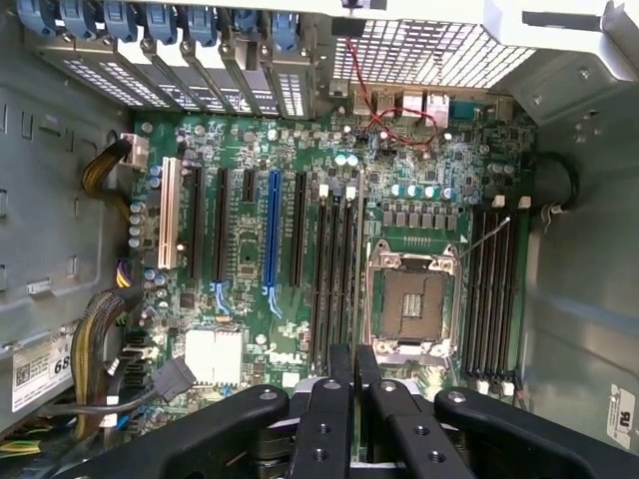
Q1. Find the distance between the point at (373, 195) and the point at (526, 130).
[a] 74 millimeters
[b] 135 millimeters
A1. [b] 135 millimeters

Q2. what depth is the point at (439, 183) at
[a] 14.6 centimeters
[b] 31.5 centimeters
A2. [b] 31.5 centimeters

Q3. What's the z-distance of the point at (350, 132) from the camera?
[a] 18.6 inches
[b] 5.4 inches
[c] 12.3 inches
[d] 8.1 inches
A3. [c] 12.3 inches

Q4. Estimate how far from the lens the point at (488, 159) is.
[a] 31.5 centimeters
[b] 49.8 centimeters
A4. [a] 31.5 centimeters

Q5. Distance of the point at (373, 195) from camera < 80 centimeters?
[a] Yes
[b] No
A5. [a] Yes

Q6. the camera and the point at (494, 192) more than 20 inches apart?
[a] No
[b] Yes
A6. [a] No

